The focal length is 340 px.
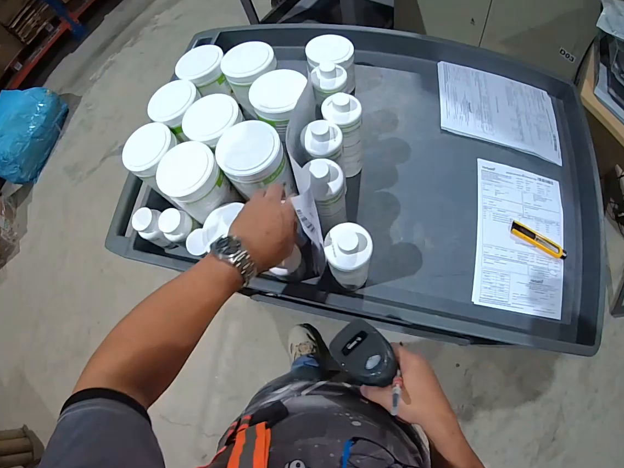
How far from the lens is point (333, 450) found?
298mm

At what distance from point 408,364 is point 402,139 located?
46.6cm

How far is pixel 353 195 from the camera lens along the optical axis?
65.3 cm

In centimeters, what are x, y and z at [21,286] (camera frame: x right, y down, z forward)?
(-181.9, 27.7, 153.0)

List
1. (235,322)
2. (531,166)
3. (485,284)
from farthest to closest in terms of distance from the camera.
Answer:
1. (235,322)
2. (531,166)
3. (485,284)

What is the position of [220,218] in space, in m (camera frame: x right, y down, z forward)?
(-0.147, -0.027, 0.534)

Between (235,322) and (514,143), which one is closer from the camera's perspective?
(514,143)

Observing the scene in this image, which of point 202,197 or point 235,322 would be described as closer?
point 202,197

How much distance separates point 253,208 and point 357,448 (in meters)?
0.318

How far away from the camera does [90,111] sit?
6.472ft

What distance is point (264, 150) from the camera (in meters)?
0.483

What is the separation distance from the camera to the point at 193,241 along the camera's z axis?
558mm

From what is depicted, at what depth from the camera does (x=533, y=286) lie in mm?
552

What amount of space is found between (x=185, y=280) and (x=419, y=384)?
290 mm

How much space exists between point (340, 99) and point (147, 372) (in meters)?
0.441

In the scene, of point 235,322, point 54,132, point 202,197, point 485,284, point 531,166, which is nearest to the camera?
point 202,197

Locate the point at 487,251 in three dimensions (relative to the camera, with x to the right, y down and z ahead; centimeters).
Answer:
(33.5, 2.3, 58.1)

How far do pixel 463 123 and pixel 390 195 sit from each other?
25.0 centimetres

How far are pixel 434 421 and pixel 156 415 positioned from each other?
4.453 feet

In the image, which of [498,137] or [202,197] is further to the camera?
[498,137]

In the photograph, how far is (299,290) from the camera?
538mm

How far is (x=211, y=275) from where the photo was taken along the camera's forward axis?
1.145 feet

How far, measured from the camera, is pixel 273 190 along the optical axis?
45.8 cm
